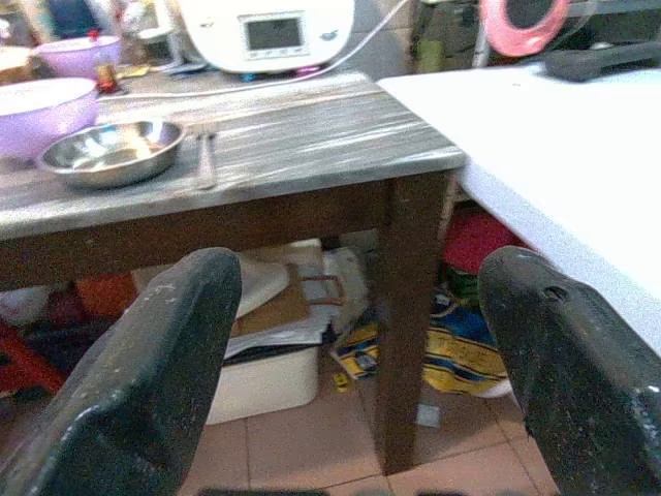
* **farther from camera (pixel <339, 439> vs pixel <568, 305>):** Pixel <339, 439>
* **lens-to-pixel <72, 217> distance:** 36.9cm
* **depth to pixel <528, 54>:** 69.7cm
* **range pixel <214, 95> to pixel <528, 54>:** 52.5cm
* **pixel <374, 182> depth value:** 42.7cm
* **pixel <394, 301> depth:** 55.8cm
* **pixel <214, 95> depth value:** 65.6cm
* **Distance (pixel <568, 305>, pixel <72, 217>):** 40.7cm
